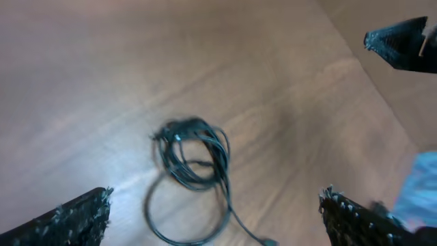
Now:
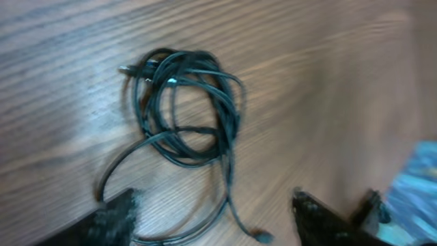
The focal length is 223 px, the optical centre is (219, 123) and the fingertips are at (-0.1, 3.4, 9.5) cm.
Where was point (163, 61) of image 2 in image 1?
[172, 128]
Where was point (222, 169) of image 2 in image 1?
[223, 188]
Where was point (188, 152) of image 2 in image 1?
[196, 178]
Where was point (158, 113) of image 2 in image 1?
[173, 156]
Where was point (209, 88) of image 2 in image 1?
[203, 137]
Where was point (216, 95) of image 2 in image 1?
[209, 141]
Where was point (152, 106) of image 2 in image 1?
[169, 153]
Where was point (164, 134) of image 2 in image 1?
[178, 166]
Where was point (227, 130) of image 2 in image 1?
[221, 162]
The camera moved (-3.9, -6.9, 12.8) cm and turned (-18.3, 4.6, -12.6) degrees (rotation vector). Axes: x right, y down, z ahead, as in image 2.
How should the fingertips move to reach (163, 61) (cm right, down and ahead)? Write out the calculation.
In image 1: (172, 128)
Lens distortion: small, but the parallax is too slight for a reliable depth
Depth by eye ≈ 21.0 cm
Right of the camera = (x − centre x) × depth / focal length = (163 − 219) × 21.0 / 223 = -5.3 cm
Down from the camera = (y − centre y) × depth / focal length = (61 − 123) × 21.0 / 223 = -5.8 cm
From the fingertips = (right, down, depth) − fingertips = (-5.3, -5.8, 21.0) − (-0.1, 3.4, 9.5) = (-5.2, -9.2, 11.5) cm
Would the fingertips close on that exact spot? no
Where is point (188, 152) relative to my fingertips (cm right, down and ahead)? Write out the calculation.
In image 1: (196, 178)
Lens distortion: small
With the camera's turn undone = (196, 178) rotated by (18.3, -4.6, 12.6) degrees = (175, 98)
Parallax in y = 98 − 152 = -54 px
Pixels from centre = 98 − 123 = -25 px
Depth = (focal length × move down − pixels from centre × move ahead) / parallax = (223 × (-6.9) − (-25) × 12.8) / (-54) = (-1538.7 − (-320)) / (-54) = -1218.7 / (-54) = 22.6 cm
Right of the camera = (x − centre x) × depth / focal length = (188 − 219) × 22.6 / 223 = -3.1 cm
Down from the camera = (y − centre y) × depth / focal length = (152 − 123) × 22.6 / 223 = 2.9 cm
From the fingertips = (right, down, depth) − fingertips = (-3.1, 2.9, 22.6) − (-0.1, 3.4, 9.5) = (-3.0, -0.5, 13.1) cm
Would the fingertips close on that exact spot? no
